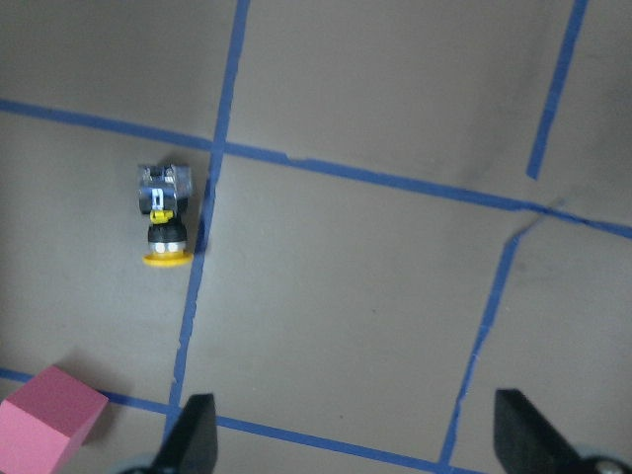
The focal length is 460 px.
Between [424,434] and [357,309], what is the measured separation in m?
0.13

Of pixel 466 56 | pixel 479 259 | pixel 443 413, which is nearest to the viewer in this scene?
pixel 466 56

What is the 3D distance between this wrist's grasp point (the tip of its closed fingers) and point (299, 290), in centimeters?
22.1

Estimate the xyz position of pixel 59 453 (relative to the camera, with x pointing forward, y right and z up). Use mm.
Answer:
(354, -200, -167)

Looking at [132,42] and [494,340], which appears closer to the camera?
[132,42]

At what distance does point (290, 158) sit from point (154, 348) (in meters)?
0.20

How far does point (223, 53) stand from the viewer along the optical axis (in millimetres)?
350

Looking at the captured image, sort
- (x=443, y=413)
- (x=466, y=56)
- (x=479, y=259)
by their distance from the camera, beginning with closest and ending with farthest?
(x=466, y=56) → (x=479, y=259) → (x=443, y=413)

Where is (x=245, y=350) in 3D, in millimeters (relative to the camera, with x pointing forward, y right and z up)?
(391, -61, -95)

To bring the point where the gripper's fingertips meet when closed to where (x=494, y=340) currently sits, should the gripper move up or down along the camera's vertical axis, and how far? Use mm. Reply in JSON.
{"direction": "down", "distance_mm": 26}

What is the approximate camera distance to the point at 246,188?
1.206 ft

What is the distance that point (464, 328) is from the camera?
1.239ft

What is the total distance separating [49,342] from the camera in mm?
400

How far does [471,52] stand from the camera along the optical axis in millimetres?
341

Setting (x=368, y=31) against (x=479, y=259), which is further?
(x=479, y=259)

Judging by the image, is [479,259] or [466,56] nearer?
[466,56]

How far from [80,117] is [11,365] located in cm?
23.0

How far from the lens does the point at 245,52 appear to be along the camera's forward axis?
350mm

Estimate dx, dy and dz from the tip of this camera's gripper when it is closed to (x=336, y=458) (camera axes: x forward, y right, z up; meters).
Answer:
(0.243, 0.004, -0.136)

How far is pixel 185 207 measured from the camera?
1.169 feet

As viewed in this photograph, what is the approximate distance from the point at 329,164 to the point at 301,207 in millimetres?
41

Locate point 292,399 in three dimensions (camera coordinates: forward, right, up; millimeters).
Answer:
(396, -21, -139)

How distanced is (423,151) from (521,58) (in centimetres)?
9.8

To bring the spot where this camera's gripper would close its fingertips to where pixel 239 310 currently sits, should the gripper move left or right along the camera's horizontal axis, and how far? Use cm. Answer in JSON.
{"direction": "left", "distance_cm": 7.8}

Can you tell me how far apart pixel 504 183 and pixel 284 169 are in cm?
17.1

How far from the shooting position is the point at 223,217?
1.223 feet

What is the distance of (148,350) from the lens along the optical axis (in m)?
0.40
